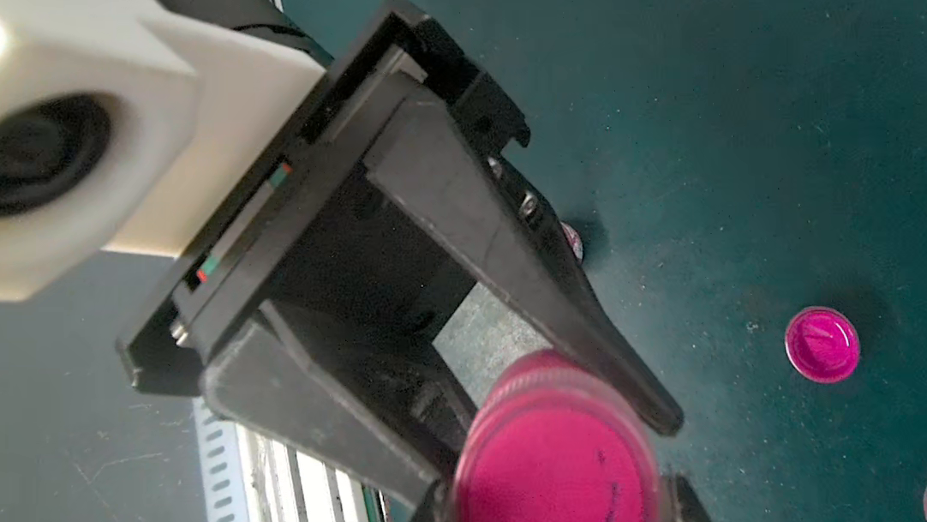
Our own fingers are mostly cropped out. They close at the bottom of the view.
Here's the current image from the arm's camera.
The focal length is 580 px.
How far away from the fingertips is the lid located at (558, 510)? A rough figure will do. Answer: 1cm
